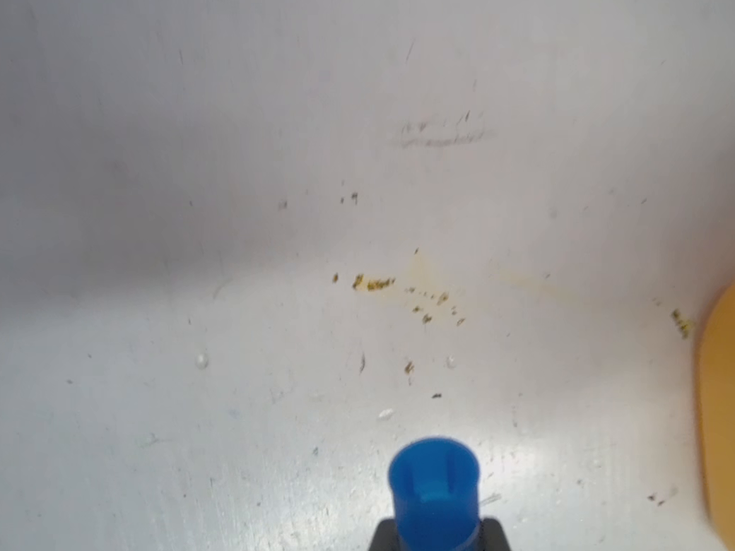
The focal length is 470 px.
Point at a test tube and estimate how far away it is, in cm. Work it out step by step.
Position in the image: (434, 468)
Edges: (401, 548), (475, 548)
Size in the image = 475 - 401 = 74 px
Real size ≈ 1.3 cm
Distance = focal length · real size / size in the image = 470 · 1.3 / 74 = 8.3 cm
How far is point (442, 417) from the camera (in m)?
0.186
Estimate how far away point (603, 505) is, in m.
0.216
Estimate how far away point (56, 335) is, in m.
0.144
